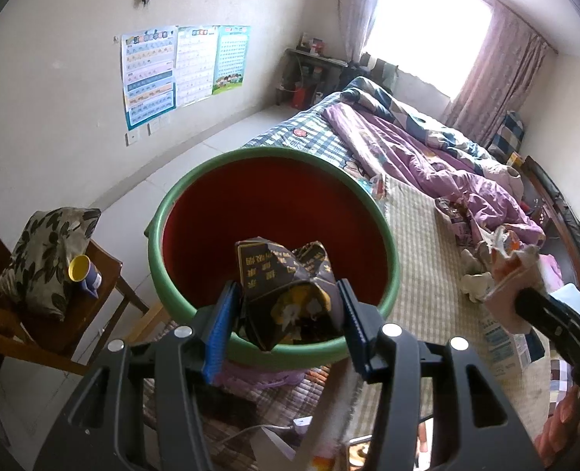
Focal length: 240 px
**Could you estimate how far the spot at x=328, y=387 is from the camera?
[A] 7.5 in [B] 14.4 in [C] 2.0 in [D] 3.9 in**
[A]

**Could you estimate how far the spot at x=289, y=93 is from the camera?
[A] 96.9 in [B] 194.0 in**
[A]

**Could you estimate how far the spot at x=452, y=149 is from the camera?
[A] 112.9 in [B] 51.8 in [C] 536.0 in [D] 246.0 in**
[B]

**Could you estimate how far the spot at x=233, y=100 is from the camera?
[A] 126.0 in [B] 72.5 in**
[B]

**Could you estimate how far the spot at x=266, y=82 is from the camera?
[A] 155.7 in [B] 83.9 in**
[B]

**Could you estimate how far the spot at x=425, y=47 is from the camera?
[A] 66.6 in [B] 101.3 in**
[A]

